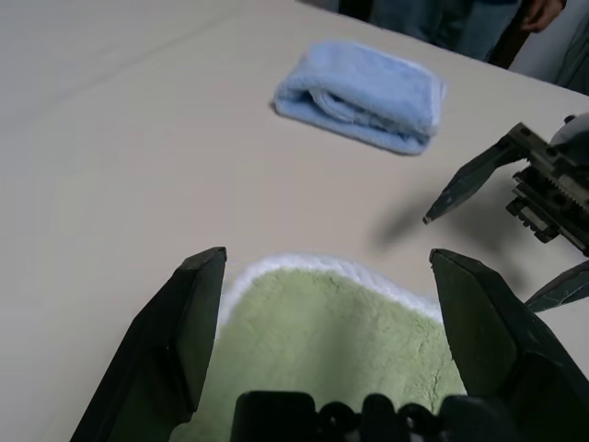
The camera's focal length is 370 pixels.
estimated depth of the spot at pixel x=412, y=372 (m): 0.19
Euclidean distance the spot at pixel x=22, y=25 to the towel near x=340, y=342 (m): 0.46
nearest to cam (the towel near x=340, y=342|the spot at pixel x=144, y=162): towel near x=340, y=342
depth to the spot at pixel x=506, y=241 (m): 0.29
